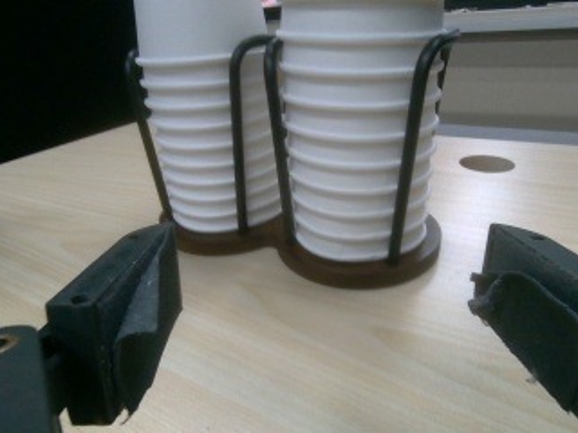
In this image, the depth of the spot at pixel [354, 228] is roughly 21.2 centimeters.
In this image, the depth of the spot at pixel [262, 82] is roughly 23.4 centimeters.
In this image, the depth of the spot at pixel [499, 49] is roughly 139.5 centimeters.
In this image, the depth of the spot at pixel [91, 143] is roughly 55.1 centimeters.
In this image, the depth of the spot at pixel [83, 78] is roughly 112.3 centimeters.
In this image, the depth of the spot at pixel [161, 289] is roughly 8.3 centimeters.
